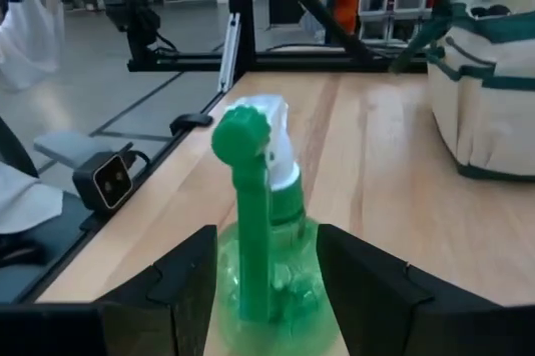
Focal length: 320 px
<question>camera-relative depth of the green bottle at pixel x=263, y=254 versus the bag at pixel x=490, y=53: closer or farther?</question>
<answer>closer</answer>
<question>Which way — left or right — should the gripper slide to avoid the bag at pixel x=490, y=53?</question>
<answer>left</answer>
<question>From the camera's view, to reach the bag at pixel x=490, y=53, which way must the green bottle at pixel x=263, y=254 travel horizontally?</question>
<answer>right</answer>
